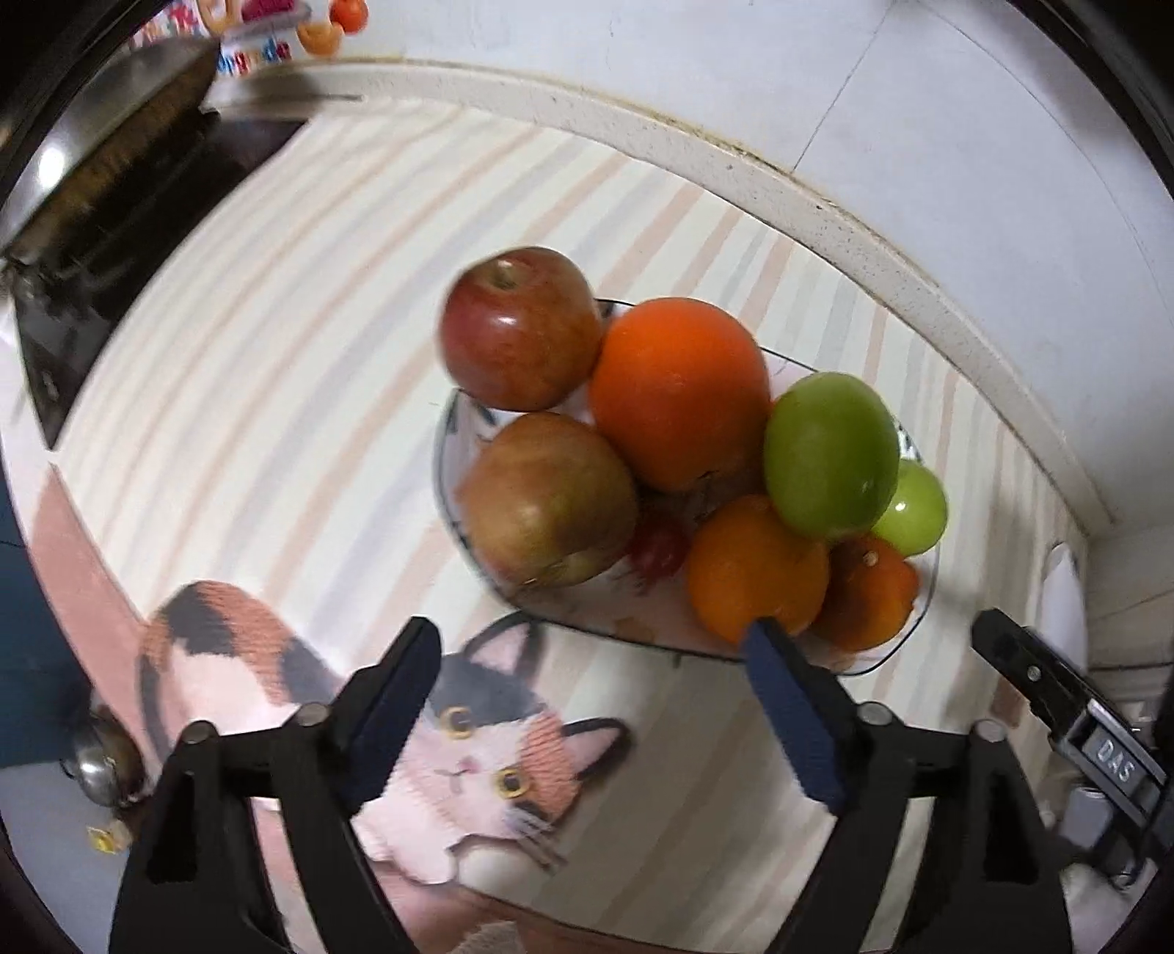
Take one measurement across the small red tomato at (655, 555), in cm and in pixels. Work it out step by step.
Real span ≈ 3.6 cm
Endpoints: (644, 587), (671, 513)
Span in the image = √((671 - 644)² + (587 - 513)²) = 79 px
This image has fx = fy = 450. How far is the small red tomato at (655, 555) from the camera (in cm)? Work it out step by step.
Distance = focal length × real span / span in the image = 450 × 3.6 / 79 = 20.5 cm
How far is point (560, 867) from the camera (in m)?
0.170
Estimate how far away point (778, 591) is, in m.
0.158
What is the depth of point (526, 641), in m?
0.197
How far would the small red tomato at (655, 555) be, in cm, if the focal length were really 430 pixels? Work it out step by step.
Distance = focal length × real span / span in the image = 430 × 3.6 / 79 = 19.6 cm
